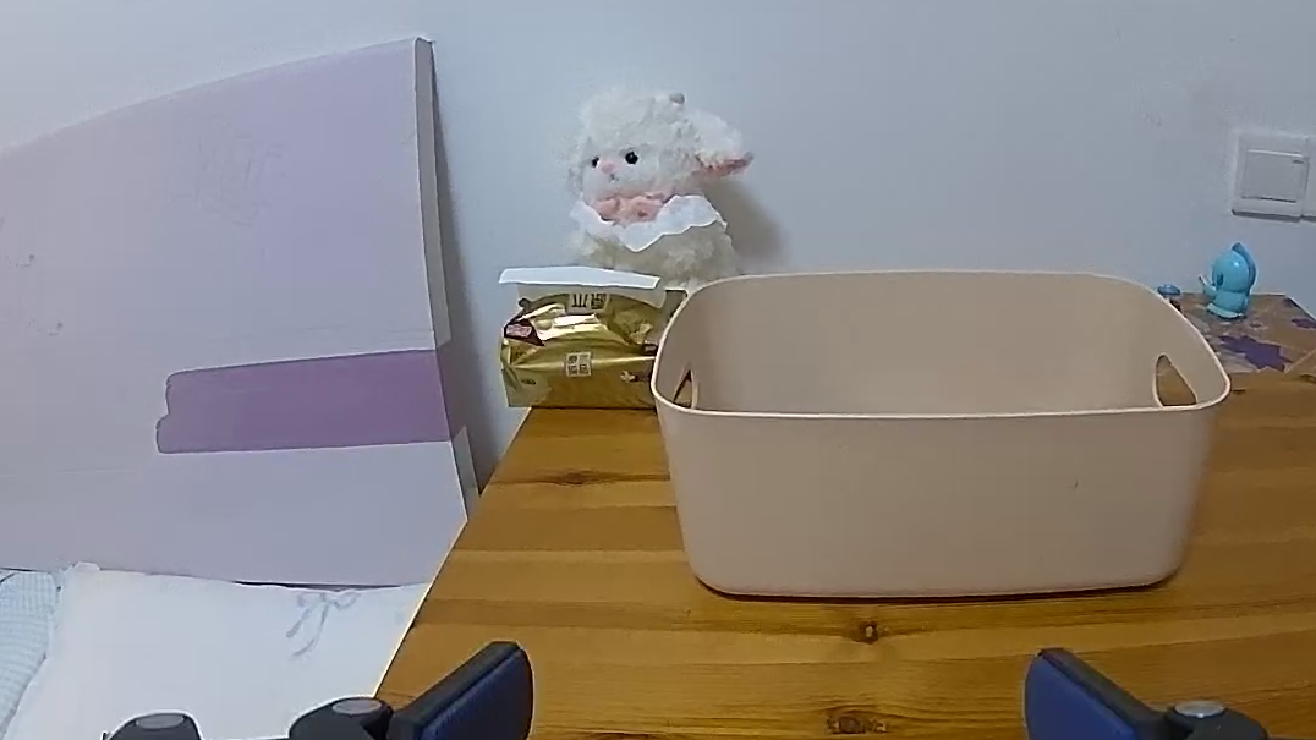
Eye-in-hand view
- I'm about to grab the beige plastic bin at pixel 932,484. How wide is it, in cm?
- Close to 25.6 centimetres.
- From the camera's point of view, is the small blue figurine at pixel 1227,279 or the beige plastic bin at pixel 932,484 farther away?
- The small blue figurine is farther.
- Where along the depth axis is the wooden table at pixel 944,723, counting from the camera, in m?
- Maybe 0.386 metres.
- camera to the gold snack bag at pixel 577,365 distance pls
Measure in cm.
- The camera is 65.8 centimetres from the gold snack bag at pixel 577,365.
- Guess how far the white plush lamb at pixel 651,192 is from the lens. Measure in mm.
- Roughly 714 millimetres from the viewpoint.
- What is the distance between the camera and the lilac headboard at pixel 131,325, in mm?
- Depth: 779 millimetres.
